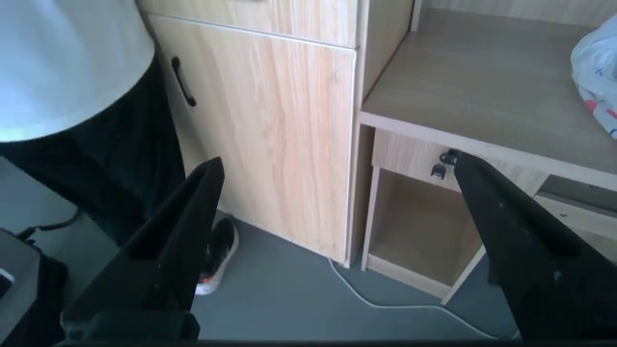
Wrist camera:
Estimate depth: the spot at pixel x=261, y=320.
924 mm
Estimate depth: the spot at pixel x=233, y=295.
976 mm
Estimate depth: the spot at pixel x=595, y=207.
491 mm
Estimate depth: the spot at pixel x=183, y=135.
805 mm
Estimate depth: the spot at pixel x=91, y=240.
1110 mm
Estimate depth: the spot at pixel x=382, y=132.
547 mm
What's the z-distance of the spot at pixel x=432, y=297 from the camera?
927 mm
